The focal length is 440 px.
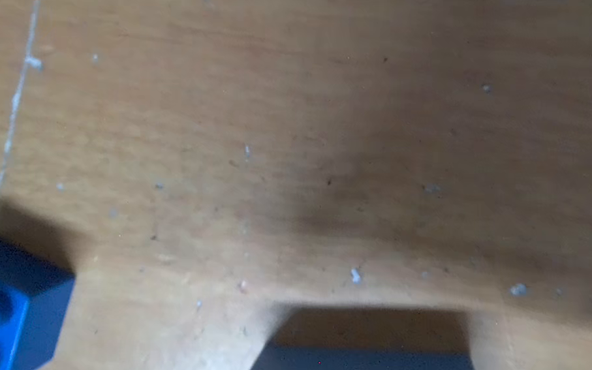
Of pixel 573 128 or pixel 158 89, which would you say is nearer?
pixel 573 128

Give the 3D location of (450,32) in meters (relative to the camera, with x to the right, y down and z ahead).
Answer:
(0.042, -0.038, 0.117)

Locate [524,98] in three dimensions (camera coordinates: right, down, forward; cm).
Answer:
(6.2, -2.2, 11.4)

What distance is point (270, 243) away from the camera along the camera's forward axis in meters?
0.134

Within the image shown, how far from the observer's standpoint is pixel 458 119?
0.389ft

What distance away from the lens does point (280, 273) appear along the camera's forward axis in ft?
0.440

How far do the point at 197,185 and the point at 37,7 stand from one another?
0.069 m

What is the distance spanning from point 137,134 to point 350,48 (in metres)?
0.069

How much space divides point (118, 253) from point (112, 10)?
6.9 centimetres

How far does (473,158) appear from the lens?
0.389ft

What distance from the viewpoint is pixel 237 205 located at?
13.5 centimetres

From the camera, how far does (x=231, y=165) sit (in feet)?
0.440

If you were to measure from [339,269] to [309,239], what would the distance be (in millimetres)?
13

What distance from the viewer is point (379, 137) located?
0.406ft

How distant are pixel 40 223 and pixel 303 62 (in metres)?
0.099

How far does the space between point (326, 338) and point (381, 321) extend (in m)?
0.018

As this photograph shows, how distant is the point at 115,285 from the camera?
147mm

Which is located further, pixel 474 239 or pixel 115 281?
pixel 115 281

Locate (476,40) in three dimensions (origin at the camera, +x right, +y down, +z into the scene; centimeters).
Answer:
(4.9, -3.6, 11.6)

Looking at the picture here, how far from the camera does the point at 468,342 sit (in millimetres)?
124
